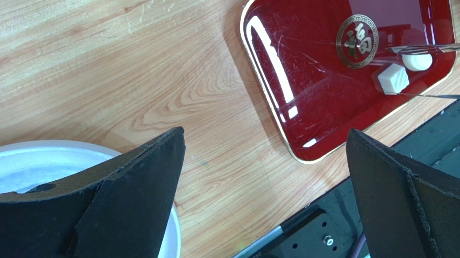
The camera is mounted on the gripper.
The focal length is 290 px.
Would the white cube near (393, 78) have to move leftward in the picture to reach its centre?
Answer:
yes
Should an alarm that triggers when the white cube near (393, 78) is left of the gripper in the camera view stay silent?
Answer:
yes
